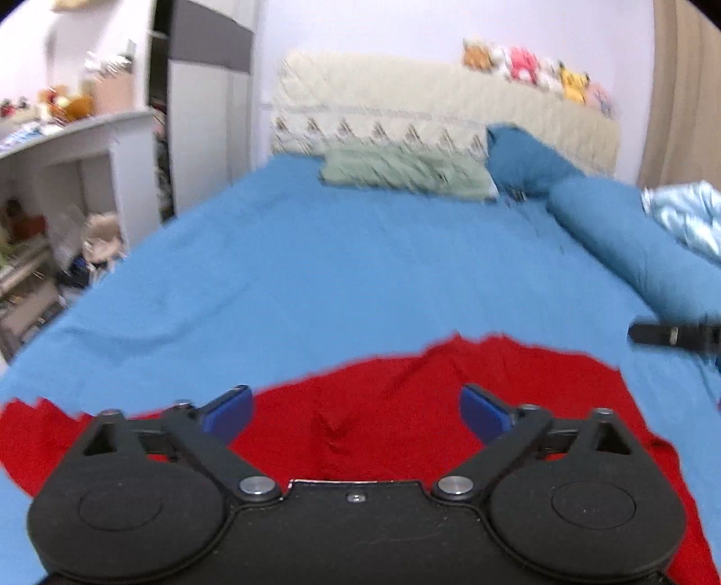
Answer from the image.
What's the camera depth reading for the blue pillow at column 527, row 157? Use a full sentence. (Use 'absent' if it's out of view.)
Along the camera's viewing axis, the blue pillow at column 527, row 157 is 121.4 cm out.
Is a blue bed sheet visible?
yes
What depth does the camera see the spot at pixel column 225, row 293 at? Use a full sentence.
The z-distance from the camera to the spot at pixel column 225, row 293 is 48.0 cm.
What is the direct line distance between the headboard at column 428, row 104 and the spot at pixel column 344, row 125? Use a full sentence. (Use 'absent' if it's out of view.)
Going straight from the headboard at column 428, row 104 to the spot at pixel column 344, row 125 covers 40.3 cm.
